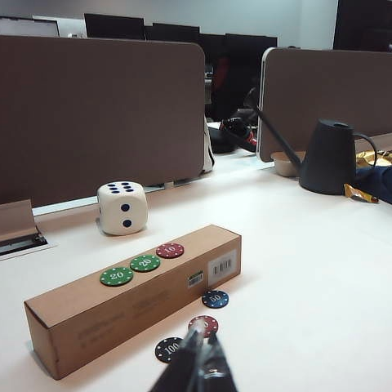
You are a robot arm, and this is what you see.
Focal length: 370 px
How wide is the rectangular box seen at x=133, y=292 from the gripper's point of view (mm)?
91 millimeters
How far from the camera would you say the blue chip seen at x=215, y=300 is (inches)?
20.6 inches
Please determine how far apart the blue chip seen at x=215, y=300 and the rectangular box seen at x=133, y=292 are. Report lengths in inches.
5.1 inches
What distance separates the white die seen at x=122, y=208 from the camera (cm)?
68.2 centimeters
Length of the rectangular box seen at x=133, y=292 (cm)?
29.4 centimeters
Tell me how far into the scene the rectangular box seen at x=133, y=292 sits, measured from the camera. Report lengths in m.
0.439 meters
